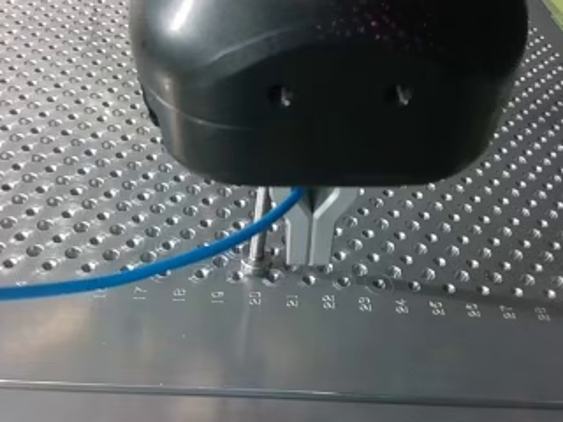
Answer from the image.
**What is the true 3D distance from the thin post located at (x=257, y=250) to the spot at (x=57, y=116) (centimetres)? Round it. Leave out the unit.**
19

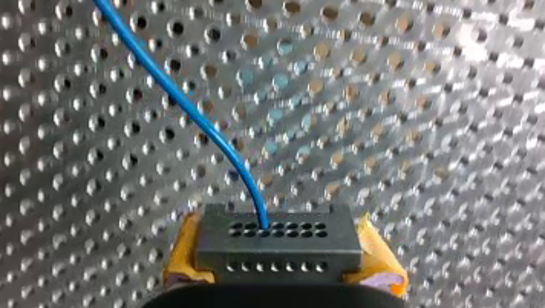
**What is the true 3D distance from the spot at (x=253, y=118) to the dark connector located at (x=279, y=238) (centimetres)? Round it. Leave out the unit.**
15

